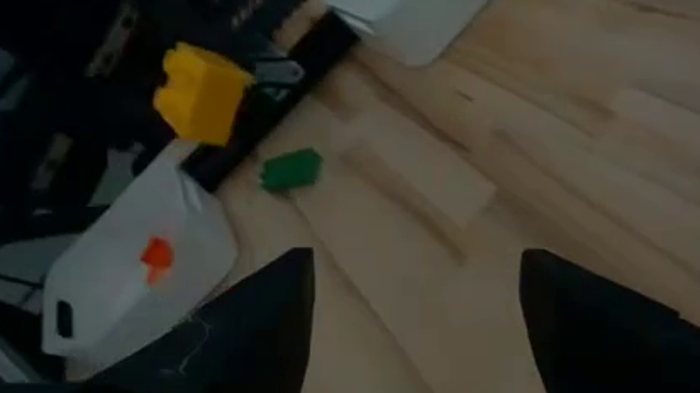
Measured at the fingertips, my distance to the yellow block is 5.3 inches.
